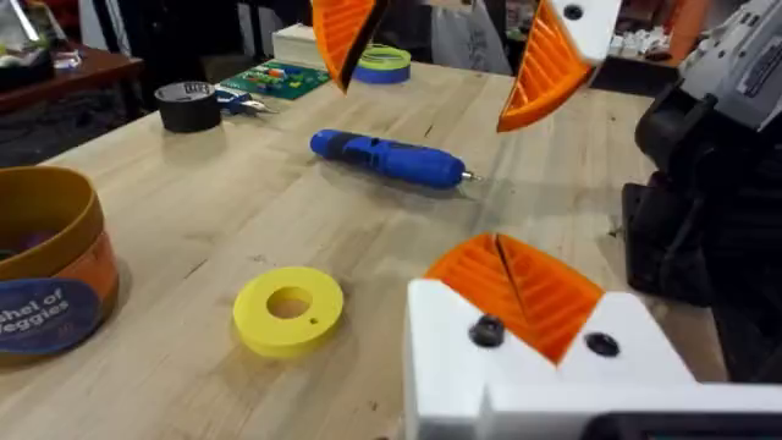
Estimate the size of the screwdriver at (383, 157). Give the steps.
Physical size ≈ 21.9 cm
Edges: (309, 142), (473, 176)
Apparent size = √((473 − 309)² + (176 − 142)²) = 167 px
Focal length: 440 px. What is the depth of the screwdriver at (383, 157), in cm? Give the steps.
Depth = focal length × physical size / apparent size = 440 × 21.9 / 167 = 57.7 cm
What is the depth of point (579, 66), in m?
0.237
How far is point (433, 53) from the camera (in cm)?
161.6
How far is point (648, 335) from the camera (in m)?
0.109
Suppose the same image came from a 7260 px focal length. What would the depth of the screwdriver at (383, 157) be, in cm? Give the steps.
Depth = focal length × physical size / apparent size = 7260 × 21.9 / 167 = 952.1 cm
